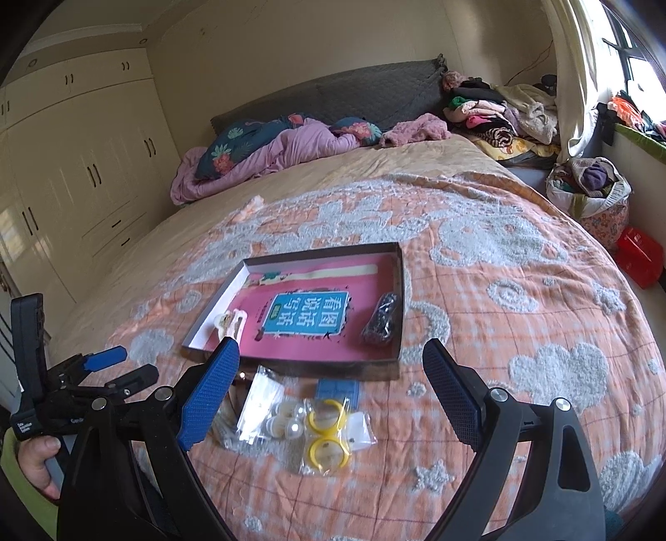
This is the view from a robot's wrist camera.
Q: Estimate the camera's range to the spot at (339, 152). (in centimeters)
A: around 143.3 cm
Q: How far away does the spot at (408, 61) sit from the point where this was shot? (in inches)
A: around 58.2 in
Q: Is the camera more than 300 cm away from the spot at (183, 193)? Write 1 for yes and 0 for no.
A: 0
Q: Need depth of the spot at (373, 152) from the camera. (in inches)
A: around 49.6 in
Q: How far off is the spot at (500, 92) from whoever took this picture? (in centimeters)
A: around 115.1 cm
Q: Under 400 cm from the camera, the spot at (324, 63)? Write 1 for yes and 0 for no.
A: 1
